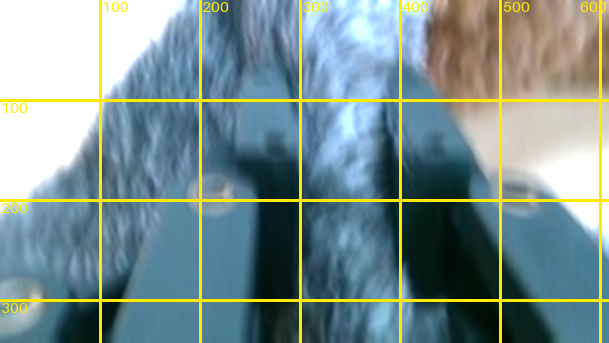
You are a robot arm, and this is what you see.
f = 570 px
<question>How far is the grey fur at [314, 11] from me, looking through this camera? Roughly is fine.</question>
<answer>103 mm</answer>
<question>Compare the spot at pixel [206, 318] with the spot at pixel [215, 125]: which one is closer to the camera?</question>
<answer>the spot at pixel [206, 318]</answer>
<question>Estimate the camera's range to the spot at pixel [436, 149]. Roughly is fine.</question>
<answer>83 mm</answer>
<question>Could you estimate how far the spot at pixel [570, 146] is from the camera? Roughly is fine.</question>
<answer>282 mm</answer>
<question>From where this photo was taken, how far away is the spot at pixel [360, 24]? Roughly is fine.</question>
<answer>100 mm</answer>
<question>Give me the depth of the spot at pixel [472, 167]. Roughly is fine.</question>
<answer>81 mm</answer>
